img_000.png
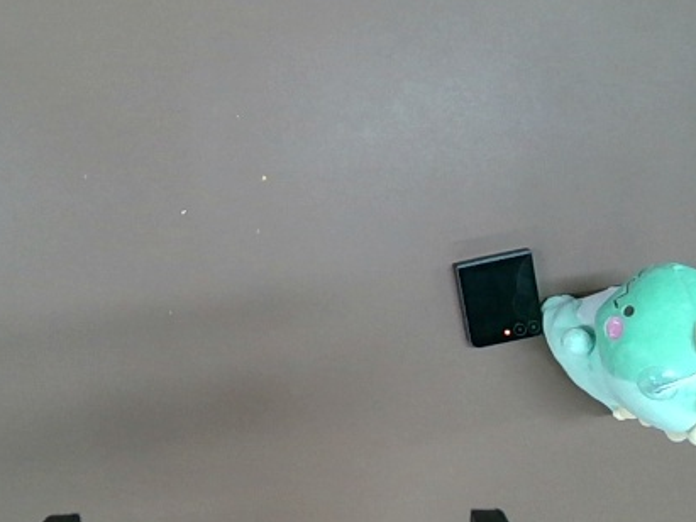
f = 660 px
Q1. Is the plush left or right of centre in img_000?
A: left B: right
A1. B

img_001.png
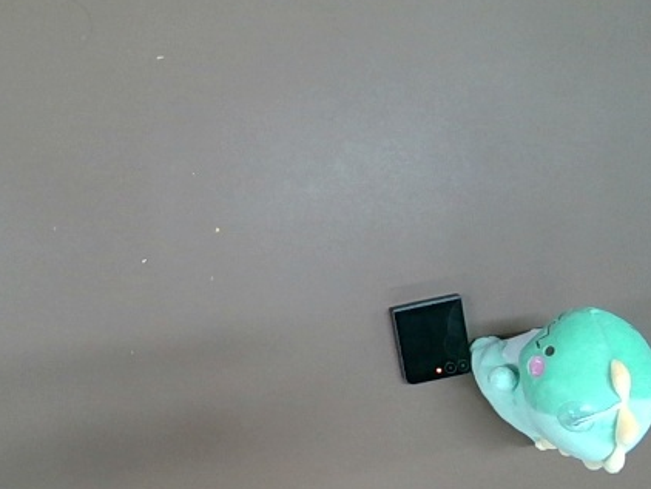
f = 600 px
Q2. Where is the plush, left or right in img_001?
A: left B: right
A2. B

